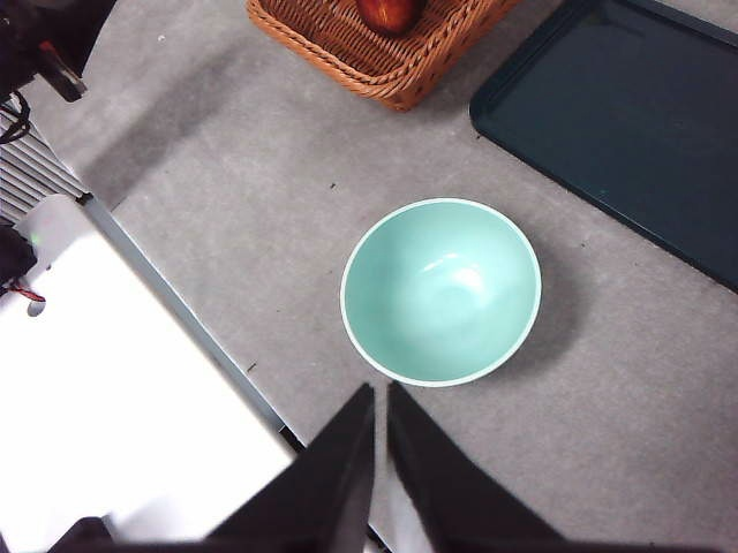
Q1. How far does the camera sit from point (627, 290), in inches? No need to be exact. Leave out the unit.
A1. 13

Q2. What's the camera depth reading for point (633, 106), in inches? No need to be exact. Leave out the unit.
A2. 15

Q3. In this picture, how far from the camera is point (609, 44), in inches? No need to be exact. Leave out the unit.
A3. 16

Q4. Give me the range from the camera to point (275, 280). Give it in inches. No need to be exact. Leave out the unit.
A4. 16

Q5. From where this photo was taken, how far away is point (699, 386), in inches? No need to be exact. Leave out the unit.
A5. 12

Q6. Is it point (693, 264) or point (93, 417) that's farther from the camera?
A6. point (93, 417)

